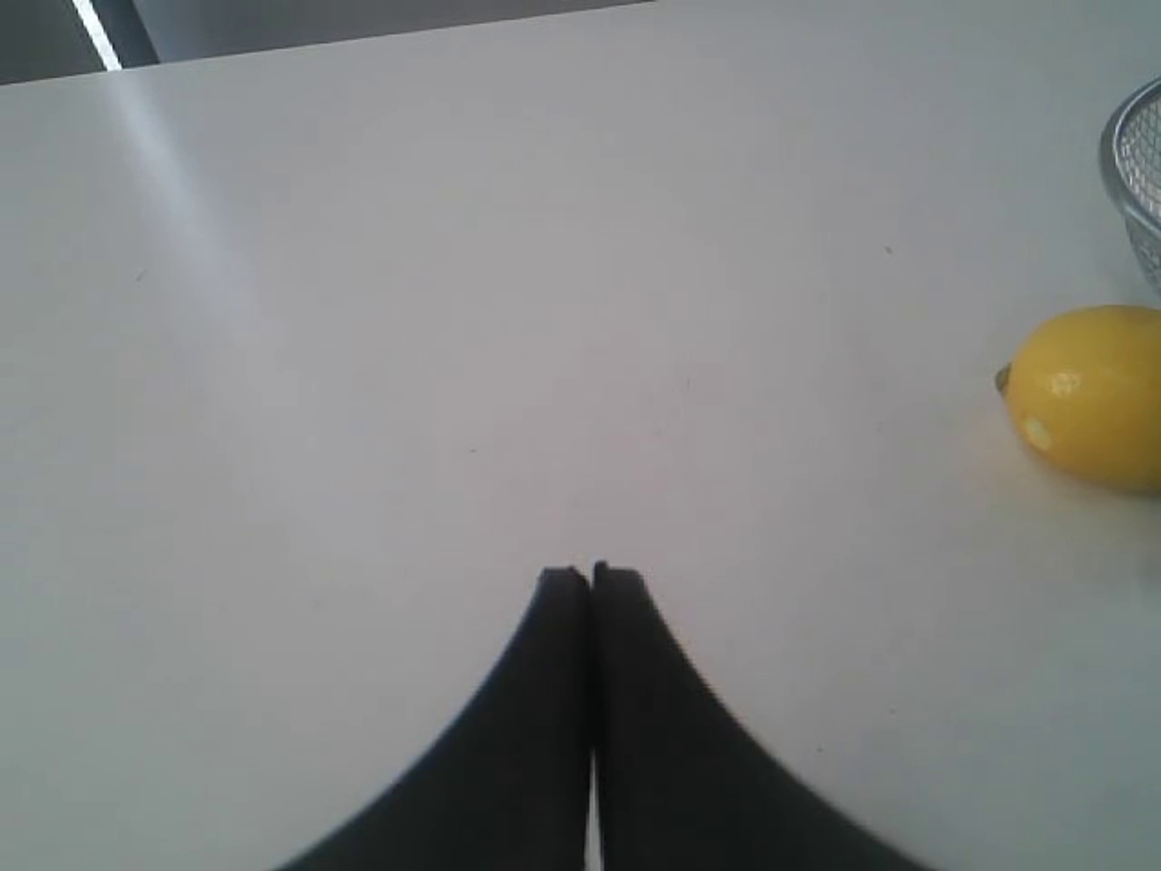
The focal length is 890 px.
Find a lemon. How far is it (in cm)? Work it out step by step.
Position in the image: (1082, 381)
Endpoints: (1078, 311), (1078, 476)
Apparent size = 476 - 311 = 165 px
Actual size ≈ 5.1 cm
Depth = focal length * actual size / apparent size = 890 * 5.1 / 165 = 27.5 cm
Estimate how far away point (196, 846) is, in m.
0.23
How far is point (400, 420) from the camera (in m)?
0.35
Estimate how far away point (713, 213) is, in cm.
43.5
